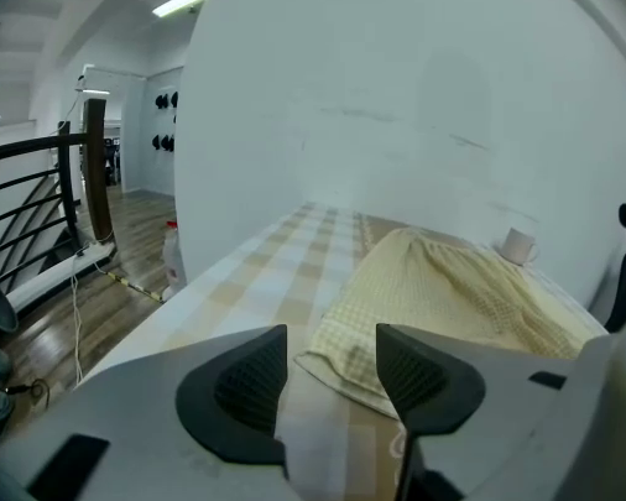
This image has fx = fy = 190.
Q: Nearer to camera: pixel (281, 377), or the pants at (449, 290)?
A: pixel (281, 377)
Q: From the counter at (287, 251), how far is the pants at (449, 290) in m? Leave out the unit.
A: 0.248
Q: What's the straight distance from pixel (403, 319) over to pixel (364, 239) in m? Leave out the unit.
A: 0.205
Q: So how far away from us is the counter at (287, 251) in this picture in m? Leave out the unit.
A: 0.273
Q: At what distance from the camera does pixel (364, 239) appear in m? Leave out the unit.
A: 0.359
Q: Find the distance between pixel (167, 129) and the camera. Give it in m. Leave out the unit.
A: 2.381
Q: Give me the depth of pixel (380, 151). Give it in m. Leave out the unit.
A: 0.452
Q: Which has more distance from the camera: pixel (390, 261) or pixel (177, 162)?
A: pixel (177, 162)
